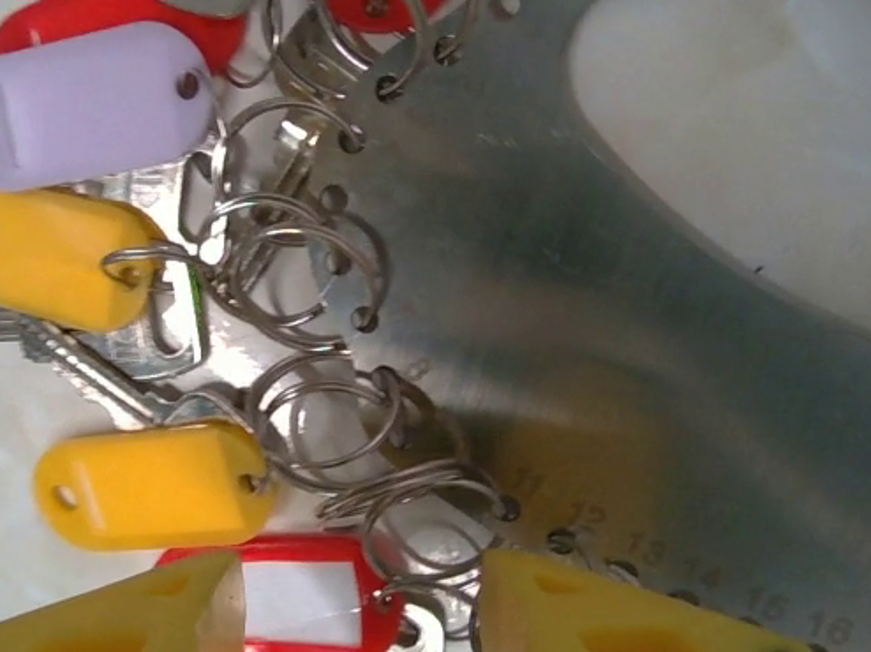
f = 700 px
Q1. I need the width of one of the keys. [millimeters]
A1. Around 22mm across.

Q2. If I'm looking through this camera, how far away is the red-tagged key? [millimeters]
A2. It's 121mm away.

